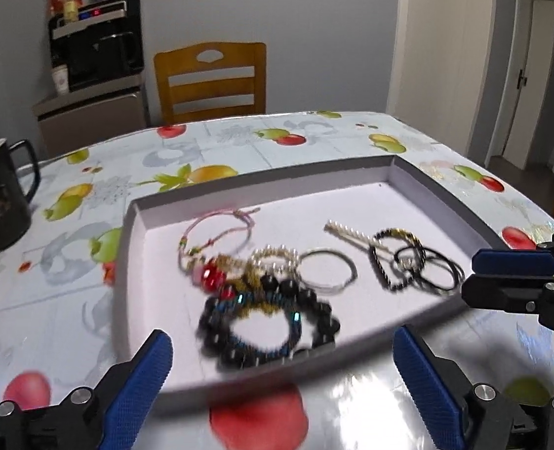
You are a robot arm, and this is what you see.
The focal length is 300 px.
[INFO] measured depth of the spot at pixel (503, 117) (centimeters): 228
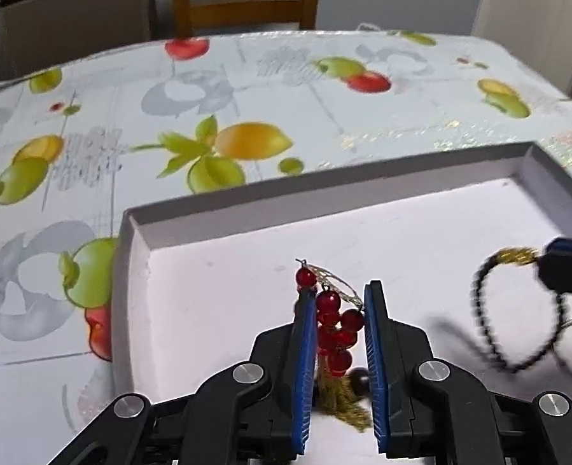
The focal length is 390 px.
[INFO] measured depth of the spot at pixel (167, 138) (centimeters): 31
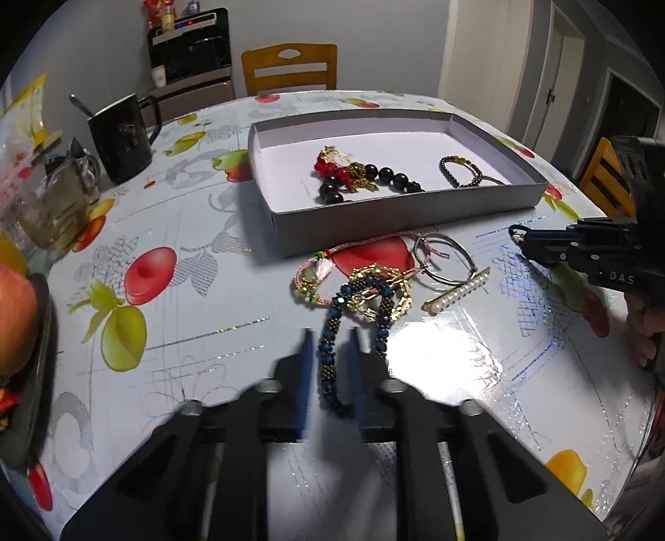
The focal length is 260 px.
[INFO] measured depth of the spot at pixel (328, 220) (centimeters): 15
